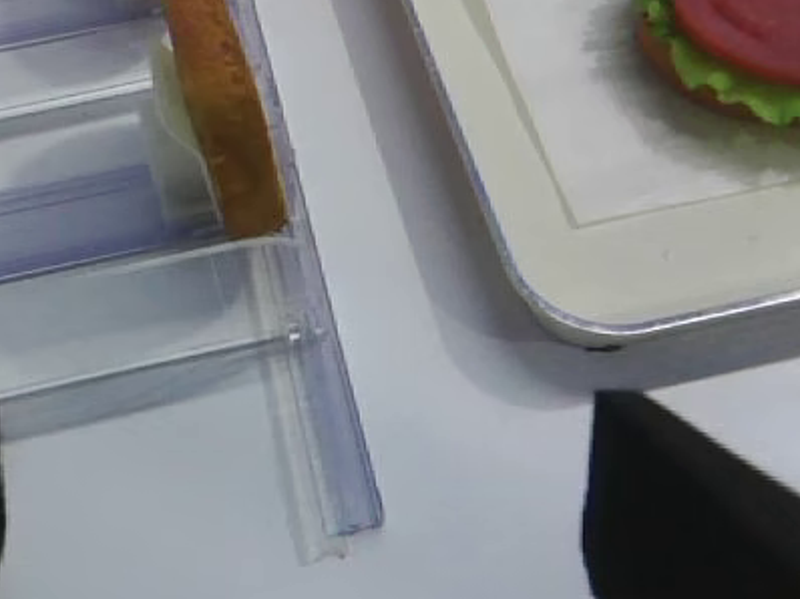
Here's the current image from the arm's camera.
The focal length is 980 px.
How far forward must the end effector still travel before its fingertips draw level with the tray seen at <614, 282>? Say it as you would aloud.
Seven inches
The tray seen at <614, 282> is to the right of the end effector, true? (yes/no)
Yes
